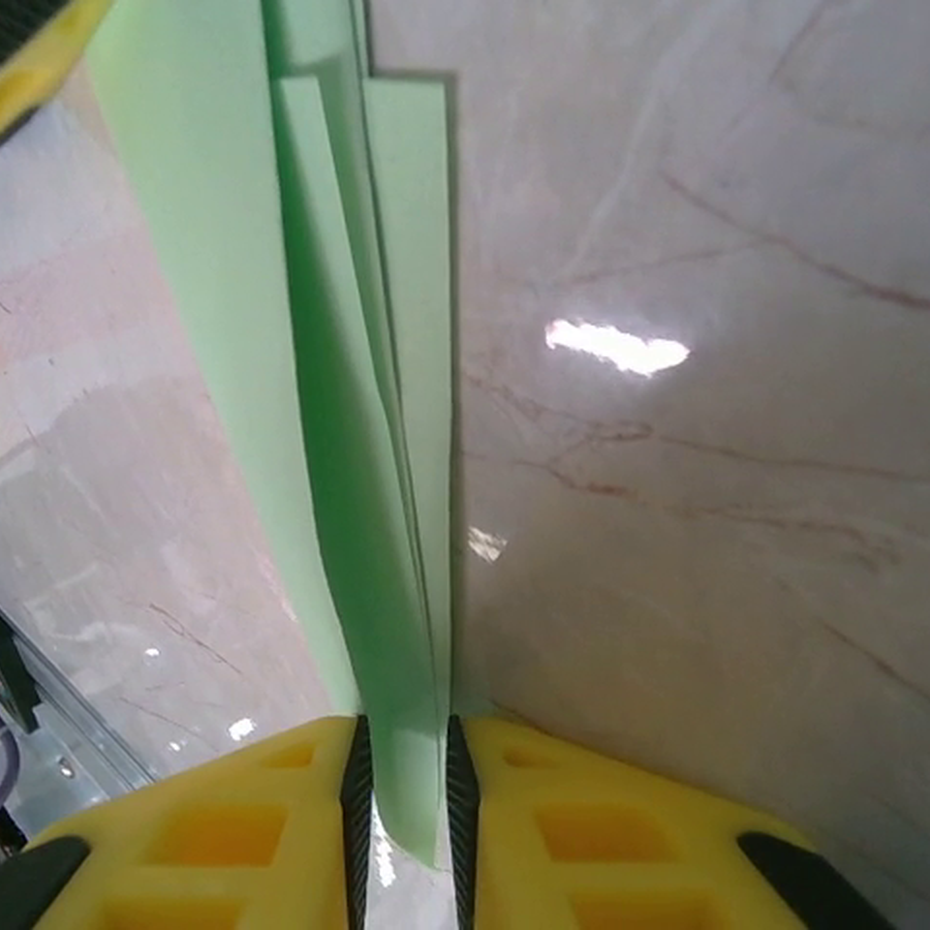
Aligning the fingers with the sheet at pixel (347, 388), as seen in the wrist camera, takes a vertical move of 4.5 centimetres up.
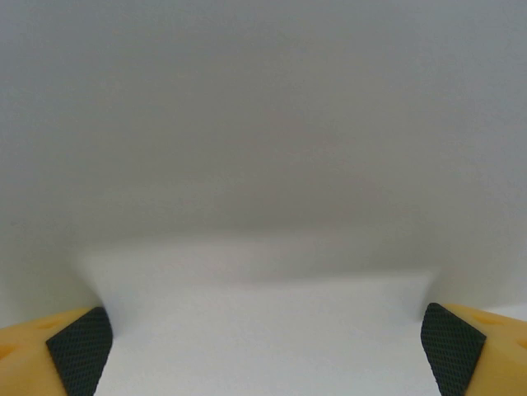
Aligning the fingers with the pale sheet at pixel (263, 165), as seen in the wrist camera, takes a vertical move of 4.6 centimetres up.
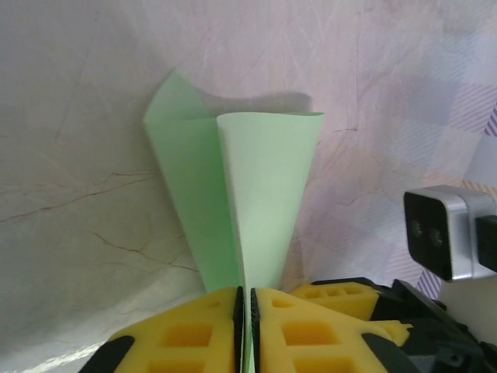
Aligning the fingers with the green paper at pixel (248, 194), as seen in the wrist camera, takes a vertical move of 1.7 centimetres up.
